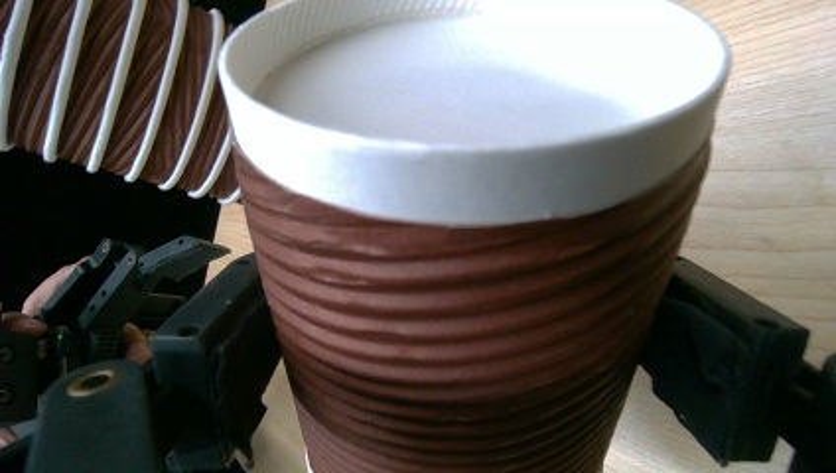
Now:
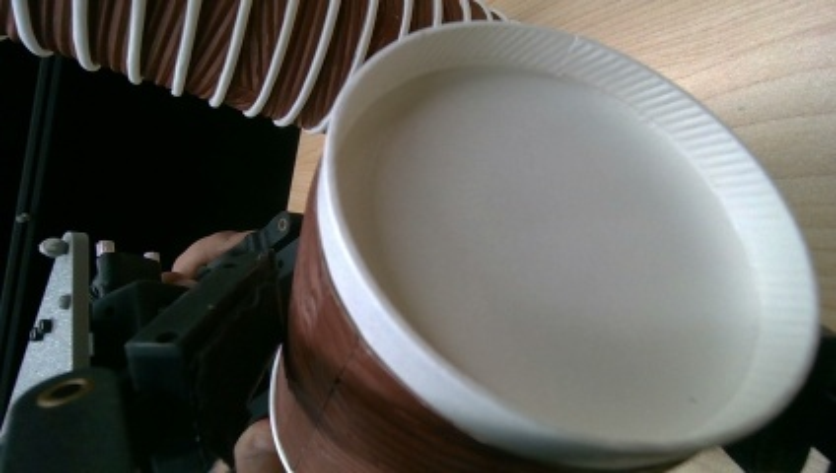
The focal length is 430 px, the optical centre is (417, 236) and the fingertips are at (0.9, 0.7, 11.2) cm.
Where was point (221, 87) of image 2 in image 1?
[137, 166]
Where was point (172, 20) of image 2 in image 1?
[90, 115]
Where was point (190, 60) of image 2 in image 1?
[107, 146]
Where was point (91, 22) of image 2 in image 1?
[11, 115]
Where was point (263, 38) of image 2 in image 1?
[175, 130]
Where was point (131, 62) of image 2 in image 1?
[48, 145]
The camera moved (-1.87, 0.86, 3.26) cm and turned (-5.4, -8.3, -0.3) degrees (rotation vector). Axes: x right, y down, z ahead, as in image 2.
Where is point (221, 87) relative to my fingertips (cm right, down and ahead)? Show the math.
Same point in image 1: (137, 166)
Lens distortion: small
With the camera's turn undone = (137, 166) rotated by (5.4, 8.3, 0.3) degrees = (215, 130)
Parallax in y = 130 - 87 = 43 px
Pixels from centre = 130 - 236 = -106 px
Depth = (focal length × move down - pixels from centre × move ahead) / parallax = (430 × 0.86 - (-106) × 3.26) / 43 = (369.8 - (-345.56)) / 43 = 715.36 / 43 = 16.6 cm
Right of the camera = (x - centre x) × depth / focal length = (221 - 417) × 16.6 / 430 = -7.6 cm
Down from the camera = (y - centre y) × depth / focal length = (87 - 236) × 16.6 / 430 = -5.8 cm
From the fingertips = (right, down, depth) - fingertips = (-7.6, -5.8, 16.6) - (0.9, 0.7, 11.2) = (-8.5, -6.5, 5.4) cm
Is that point where the fingertips would close? no
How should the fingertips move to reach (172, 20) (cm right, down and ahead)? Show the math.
Same point in image 1: (90, 115)
Lens distortion: small
With the camera's turn undone = (90, 115) rotated by (5.4, 8.3, 0.3) degrees = (172, 82)
Parallax in y = 82 - 20 = 62 px
Pixels from centre = 82 - 236 = -154 px
Depth = (focal length × move down - pixels from centre × move ahead) / parallax = (430 × 0.86 - (-154) × 3.26) / 62 = (369.8 - (-502.04)) / 62 = 871.84 / 62 = 14.1 cm
Right of the camera = (x - centre x) × depth / focal length = (172 - 417) × 14.1 / 430 = -8.0 cm
Down from the camera = (y - centre y) × depth / focal length = (20 - 236) × 14.1 / 430 = -7.1 cm
From the fingertips = (right, down, depth) - fingertips = (-8.0, -7.1, 14.1) - (0.9, 0.7, 11.2) = (-8.9, -7.8, 2.9) cm
Is that point where the fingertips would close? no
